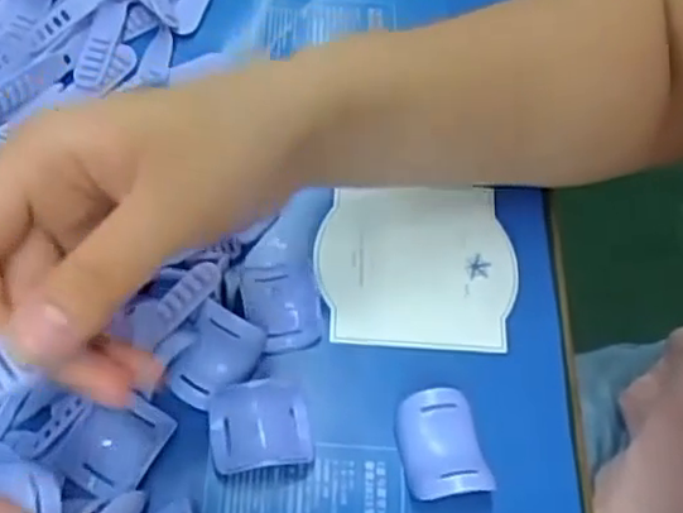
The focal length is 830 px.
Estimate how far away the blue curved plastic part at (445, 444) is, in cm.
30.0
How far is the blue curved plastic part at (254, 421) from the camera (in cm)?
30.5
